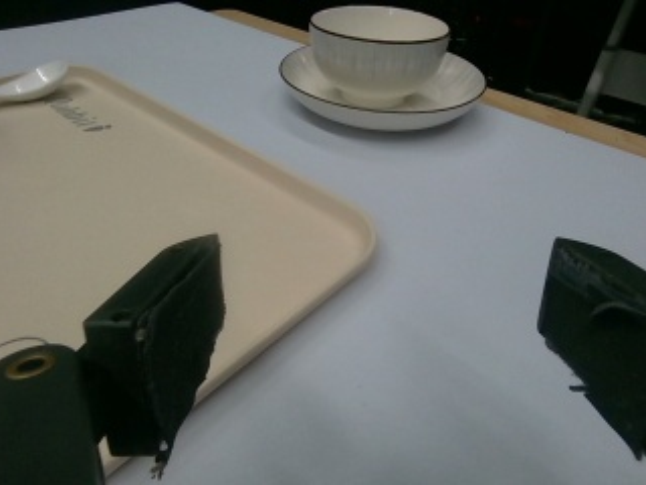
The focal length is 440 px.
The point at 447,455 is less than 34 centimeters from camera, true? yep
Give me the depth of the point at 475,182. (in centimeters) around 30.8 centimeters
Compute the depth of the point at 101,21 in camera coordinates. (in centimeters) around 58.9 centimeters
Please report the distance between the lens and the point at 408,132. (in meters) around 0.364 meters
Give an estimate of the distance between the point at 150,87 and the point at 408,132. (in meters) around 0.248 meters
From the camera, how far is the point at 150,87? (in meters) around 0.420 meters
